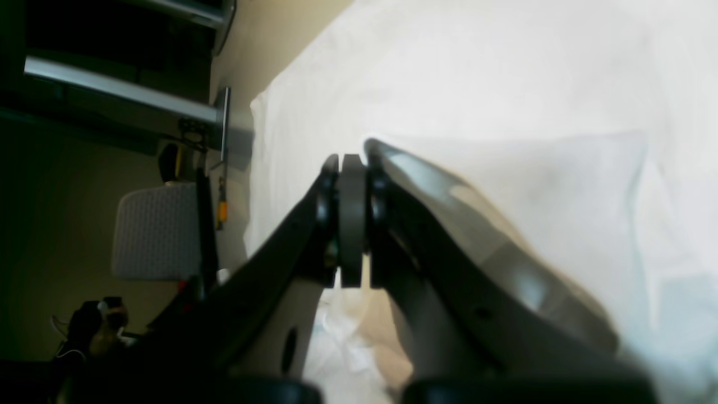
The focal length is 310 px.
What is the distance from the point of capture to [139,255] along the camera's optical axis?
1273 mm

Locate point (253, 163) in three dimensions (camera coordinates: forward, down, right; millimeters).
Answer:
(562, -71, -195)

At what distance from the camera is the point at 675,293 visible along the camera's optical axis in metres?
0.103

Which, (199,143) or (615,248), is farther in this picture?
(199,143)

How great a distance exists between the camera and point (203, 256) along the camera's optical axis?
0.809 m

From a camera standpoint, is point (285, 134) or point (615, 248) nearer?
point (615, 248)

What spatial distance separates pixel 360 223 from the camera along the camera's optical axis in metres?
0.090

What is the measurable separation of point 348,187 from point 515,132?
0.109 meters

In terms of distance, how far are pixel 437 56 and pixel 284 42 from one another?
351 mm

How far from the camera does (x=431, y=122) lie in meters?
0.204

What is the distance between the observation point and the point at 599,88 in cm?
12.6

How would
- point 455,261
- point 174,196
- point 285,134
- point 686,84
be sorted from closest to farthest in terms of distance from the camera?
point 455,261 → point 686,84 → point 285,134 → point 174,196

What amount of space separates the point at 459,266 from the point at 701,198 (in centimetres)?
9.8

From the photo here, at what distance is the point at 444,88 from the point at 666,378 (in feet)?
0.560

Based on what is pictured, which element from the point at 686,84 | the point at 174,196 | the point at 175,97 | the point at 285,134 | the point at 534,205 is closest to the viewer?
the point at 686,84

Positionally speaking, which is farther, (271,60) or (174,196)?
(174,196)

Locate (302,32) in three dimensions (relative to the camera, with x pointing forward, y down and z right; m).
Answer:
(0.412, -0.228, -0.077)

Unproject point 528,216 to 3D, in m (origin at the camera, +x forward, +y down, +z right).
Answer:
(0.147, 0.007, 0.081)

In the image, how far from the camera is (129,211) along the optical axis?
4.345 ft

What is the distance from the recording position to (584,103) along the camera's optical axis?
0.430 ft

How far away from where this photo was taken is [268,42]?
0.554 meters

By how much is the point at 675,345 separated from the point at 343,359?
220 mm

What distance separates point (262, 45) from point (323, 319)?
1.717 ft
